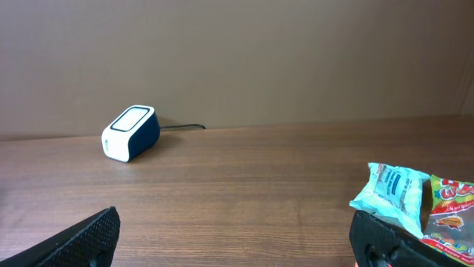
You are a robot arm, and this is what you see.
Prompt: How far is the teal packet laterally from where the fingertips are?
Response: Right: 20.5 cm.

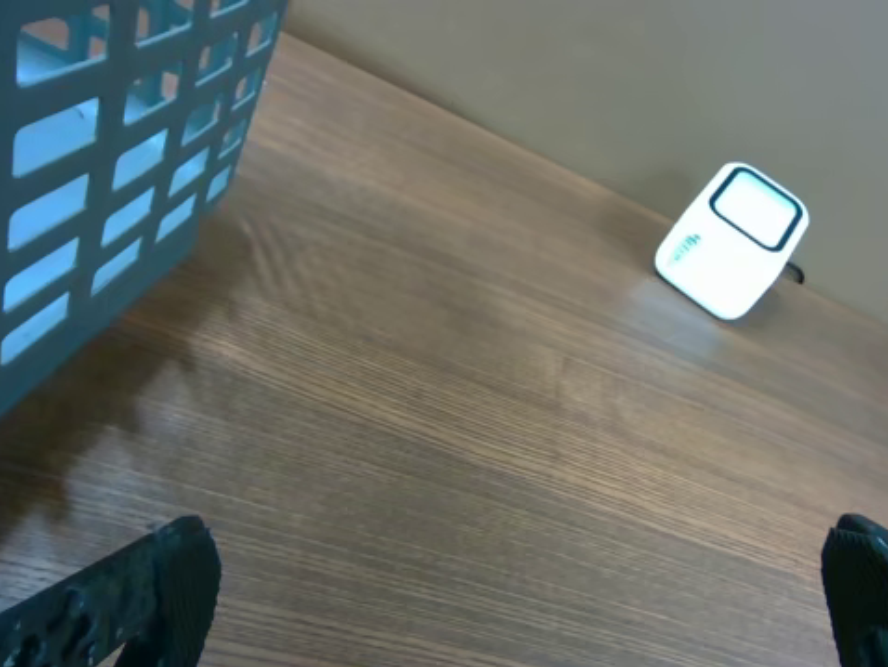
Prompt: How far is the grey-blue plastic basket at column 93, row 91 laterally from where the fingertips are?
Response: Left: 10.1 cm.

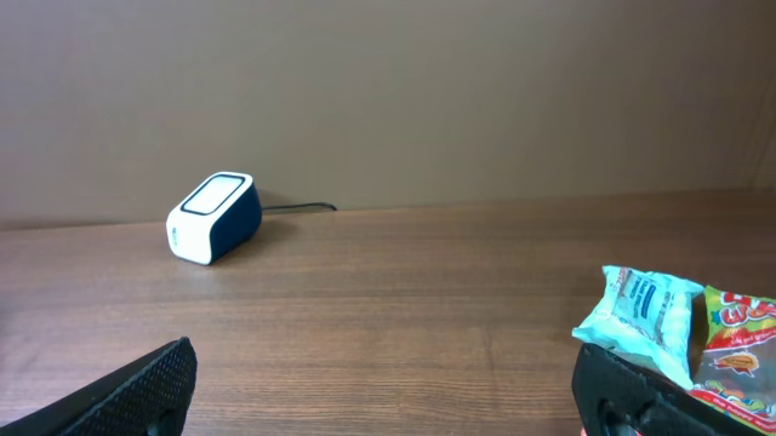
Prompt: How far is the teal packet laterally from where the fingertips are?
Response: Right: 20.5 cm.

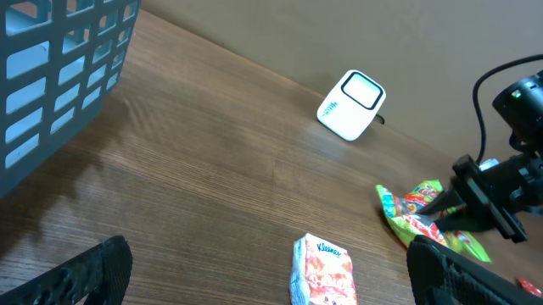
Prompt: How far is the grey-blue plastic basket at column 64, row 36 laterally from where the fingertips are?
Response: Left: 11.2 cm.

